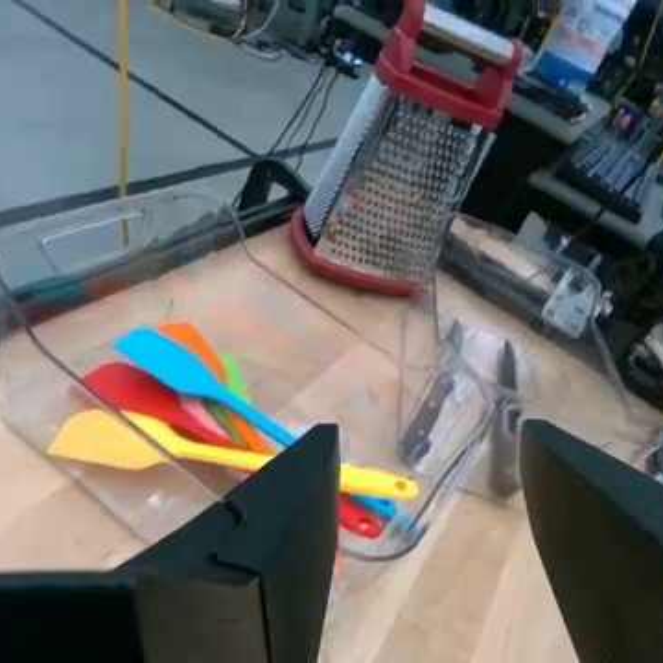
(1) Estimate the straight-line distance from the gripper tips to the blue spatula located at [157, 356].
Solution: approx. 31.1 cm
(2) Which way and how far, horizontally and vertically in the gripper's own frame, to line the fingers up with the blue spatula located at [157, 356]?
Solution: left: 14.8 cm, down: 8.7 cm
